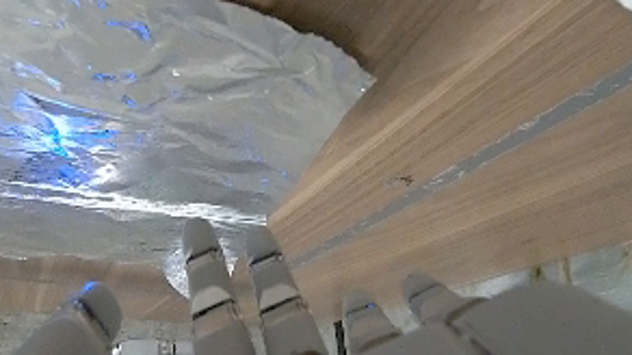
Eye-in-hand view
Which is nearest the camera out of the spot at pixel (42, 213) and the spot at pixel (111, 11)?
[A] the spot at pixel (111, 11) [B] the spot at pixel (42, 213)

A

Can you tell me whether the spot at pixel (102, 70) or the spot at pixel (33, 241) is closer to the camera?
[A] the spot at pixel (33, 241) [B] the spot at pixel (102, 70)

B

the depth at the spot at pixel (561, 79)?
[A] 0.52m [B] 1.78m [C] 0.96m [D] 0.28m

D

In this picture, how far from the camera is the spot at pixel (377, 59)?
[A] 0.25m [B] 0.14m [C] 0.45m

A

How far apart, point to point, are the spot at pixel (111, 11) and the spot at pixel (33, 241)?
[A] 0.17m [B] 0.29m

B

